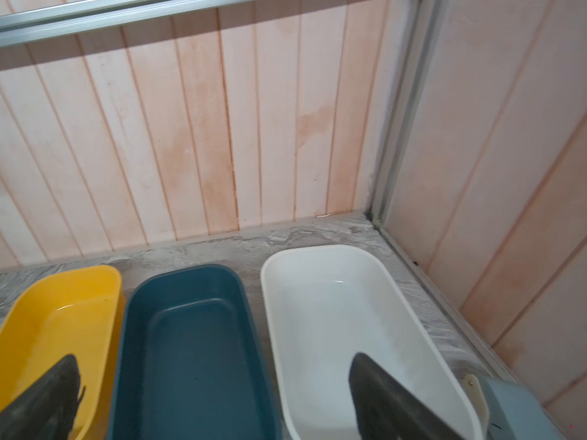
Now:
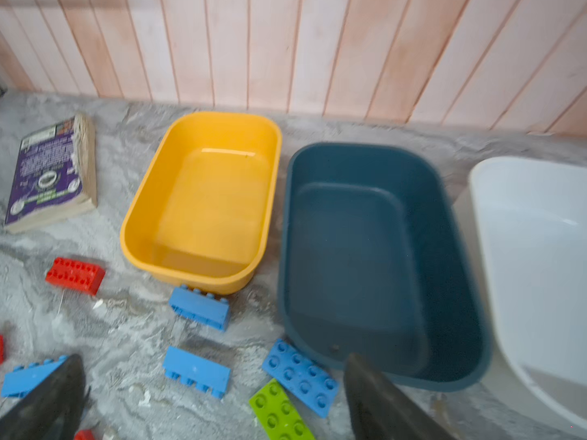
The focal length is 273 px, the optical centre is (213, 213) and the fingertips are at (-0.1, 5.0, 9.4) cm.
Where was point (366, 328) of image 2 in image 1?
out of view
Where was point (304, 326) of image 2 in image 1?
out of view
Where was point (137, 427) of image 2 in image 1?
out of view
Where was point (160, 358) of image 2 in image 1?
out of view
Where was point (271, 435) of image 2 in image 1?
out of view
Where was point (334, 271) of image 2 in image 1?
[185, 394]
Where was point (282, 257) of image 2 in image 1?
[113, 403]
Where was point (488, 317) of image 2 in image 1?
[278, 401]
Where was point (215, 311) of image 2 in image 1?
out of view
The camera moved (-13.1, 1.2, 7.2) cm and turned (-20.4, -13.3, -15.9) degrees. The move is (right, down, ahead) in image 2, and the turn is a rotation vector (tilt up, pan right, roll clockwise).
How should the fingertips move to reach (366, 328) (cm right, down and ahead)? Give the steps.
In image 1: out of view, so can't triangulate
Estimated depth: about 28.1 cm
Right of the camera: about 15.9 cm
Down from the camera: about 11.2 cm
From the fingertips = (right, down, depth) - fingertips = (15.9, 11.2, 28.1) - (-0.1, 5.0, 9.4) = (16.0, 6.2, 18.7) cm
Would the fingertips close on that exact spot? no
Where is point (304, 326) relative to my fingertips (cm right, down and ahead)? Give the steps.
In image 1: out of view, so can't triangulate
Estimated depth: about 28.9 cm
Right of the camera: about 9.7 cm
Down from the camera: about 11.3 cm
From the fingertips = (right, down, depth) - fingertips = (9.7, 11.3, 28.9) - (-0.1, 5.0, 9.4) = (9.8, 6.3, 19.5) cm
Would the fingertips close on that exact spot? no
